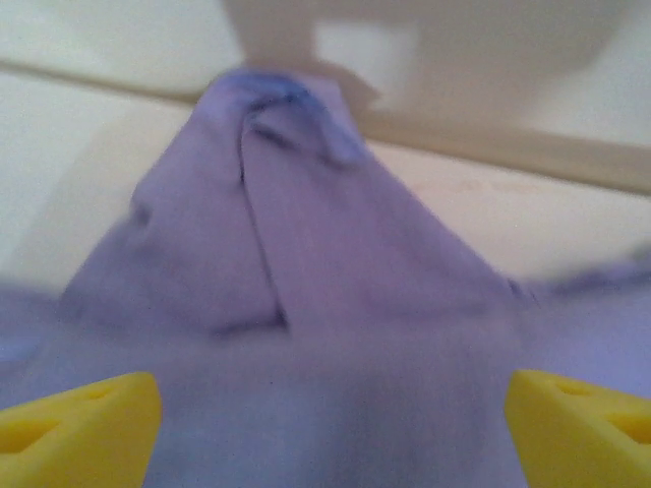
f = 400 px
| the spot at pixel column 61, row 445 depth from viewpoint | 0.063 m |
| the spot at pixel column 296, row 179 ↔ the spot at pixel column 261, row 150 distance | 0.022 m |
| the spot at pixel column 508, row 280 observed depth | 0.196 m |
